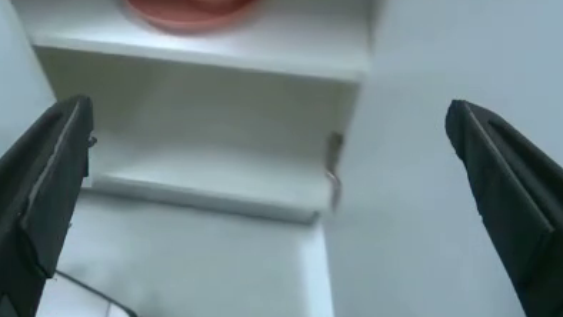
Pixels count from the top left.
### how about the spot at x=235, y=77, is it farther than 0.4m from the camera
yes

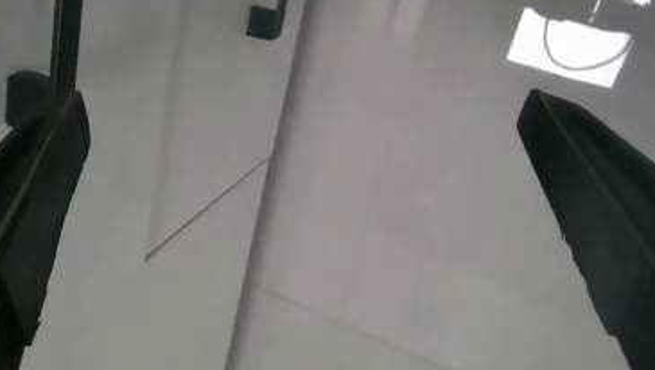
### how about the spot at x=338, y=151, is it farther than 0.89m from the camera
no

